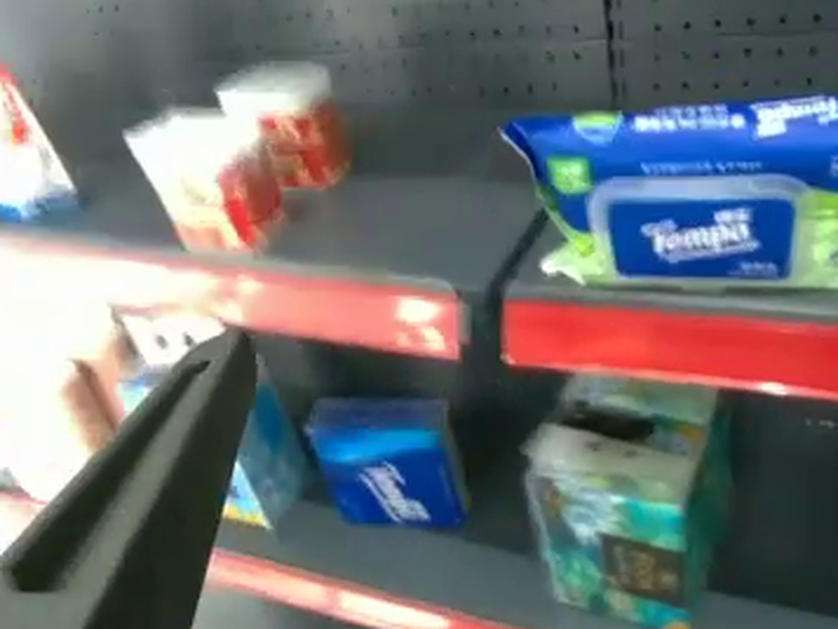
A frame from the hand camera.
**Find the true width of the blue pack located at x=383, y=442.
a. 14 cm b. 30 cm c. 63 cm d. 7 cm**
a.

**In three-dimensional space, how far apart are the teal box located at x=627, y=475 and the blue pack located at x=383, y=442?
a. 42 cm b. 25 cm**
b.

**How far into the scene is the teal box located at x=627, y=475, counting from the camera?
a. 59 cm b. 157 cm c. 258 cm d. 96 cm**
a.

**So how far away from us is the blue pack located at x=383, y=442 in this picture?
a. 51 cm b. 73 cm c. 36 cm**
b.

